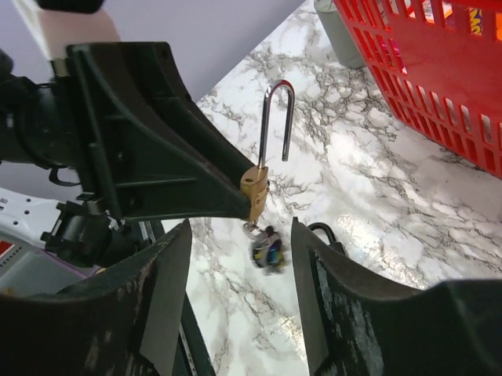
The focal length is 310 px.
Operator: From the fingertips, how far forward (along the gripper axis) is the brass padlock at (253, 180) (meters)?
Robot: 0.038 meters
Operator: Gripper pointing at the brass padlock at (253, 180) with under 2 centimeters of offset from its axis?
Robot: Yep
